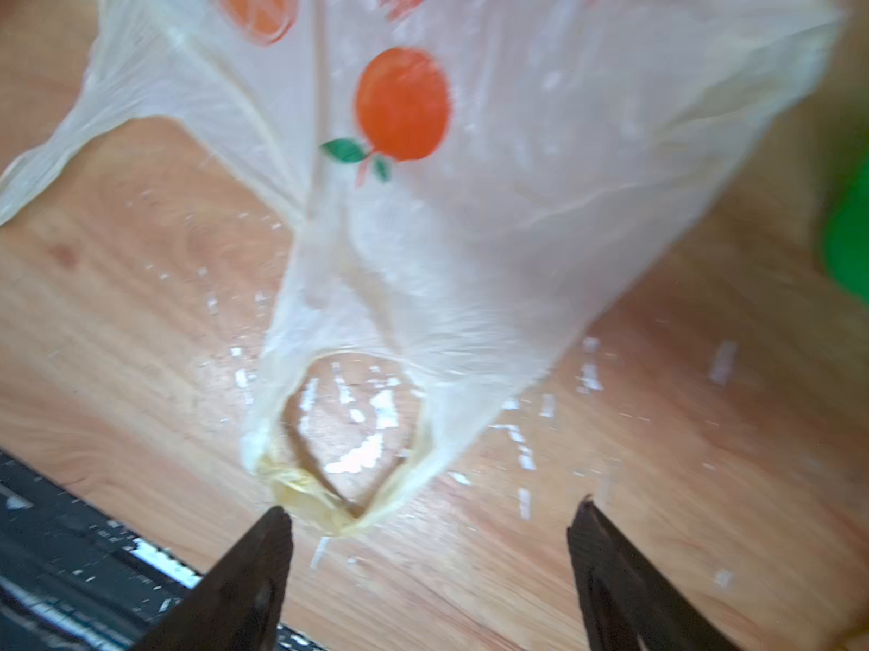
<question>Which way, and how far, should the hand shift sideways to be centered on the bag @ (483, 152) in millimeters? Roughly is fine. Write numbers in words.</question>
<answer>Twenty-eight millimetres right.</answer>
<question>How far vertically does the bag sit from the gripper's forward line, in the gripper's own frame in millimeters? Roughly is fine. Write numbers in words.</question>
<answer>Seventy-two millimetres up.</answer>
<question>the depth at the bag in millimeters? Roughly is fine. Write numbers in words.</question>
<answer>Two hundred twenty-six millimetres.</answer>
